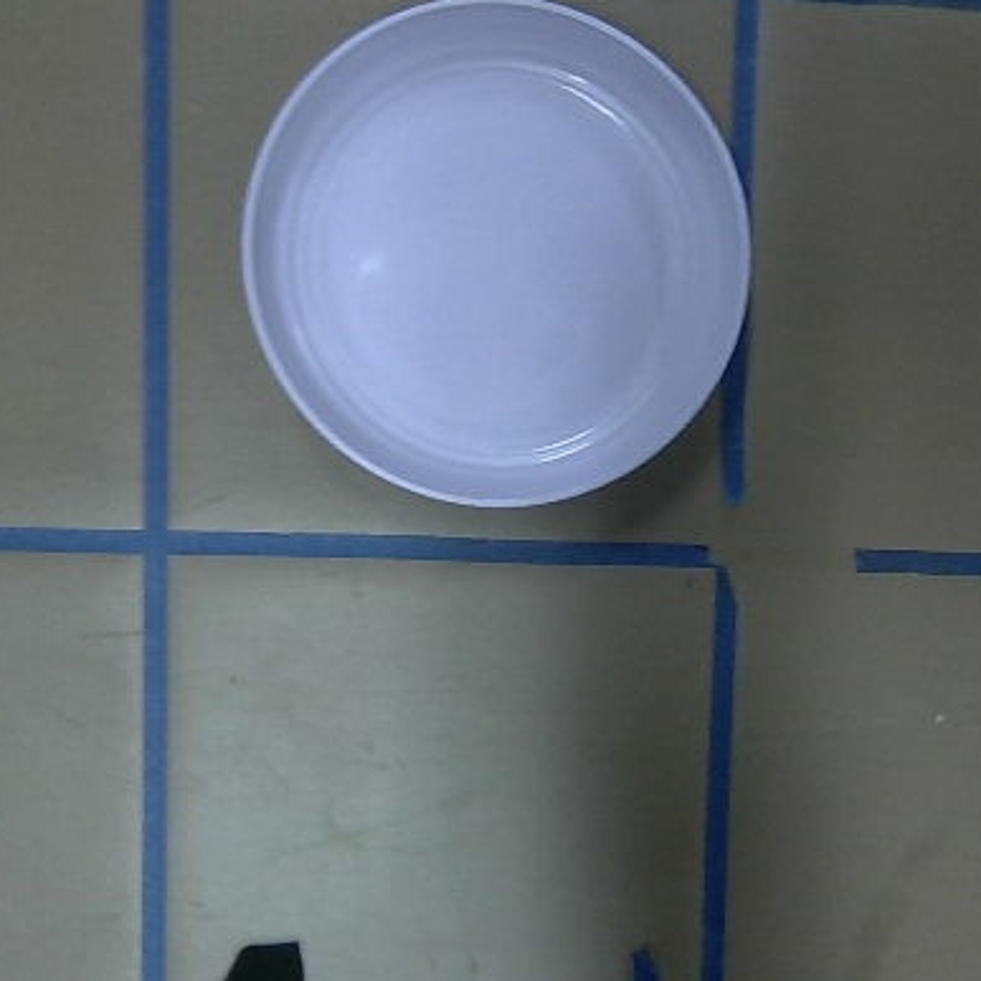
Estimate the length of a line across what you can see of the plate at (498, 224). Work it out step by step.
Real span ≈ 20.2 cm
Edge pixels: (244, 250), (749, 250)
Apparent span = 749 - 244 = 505 px
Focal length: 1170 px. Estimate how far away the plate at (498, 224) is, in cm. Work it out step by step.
Depth = focal length · real span / apparent span = 1170 · 20.2 / 505 = 46.8 cm
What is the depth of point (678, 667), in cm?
51.0
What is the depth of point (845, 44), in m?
0.497
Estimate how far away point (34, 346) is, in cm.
48.2
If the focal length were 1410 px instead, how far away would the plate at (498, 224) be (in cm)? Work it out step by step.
Depth = focal length · real span / apparent span = 1410 · 20.2 / 505 = 56.4 cm
